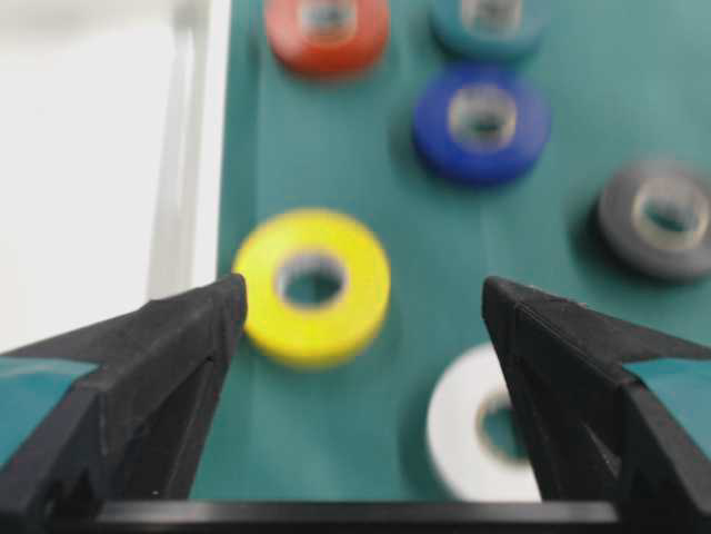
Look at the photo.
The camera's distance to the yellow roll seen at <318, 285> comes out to 14 inches.
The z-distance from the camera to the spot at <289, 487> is 12 inches.
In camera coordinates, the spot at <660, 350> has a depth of 4 inches.
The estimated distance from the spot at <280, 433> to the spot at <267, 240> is 4 inches.
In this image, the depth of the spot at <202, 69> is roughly 15 inches.
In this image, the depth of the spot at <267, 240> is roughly 13 inches.
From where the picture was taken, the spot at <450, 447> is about 12 inches away.
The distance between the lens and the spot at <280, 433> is 12 inches.
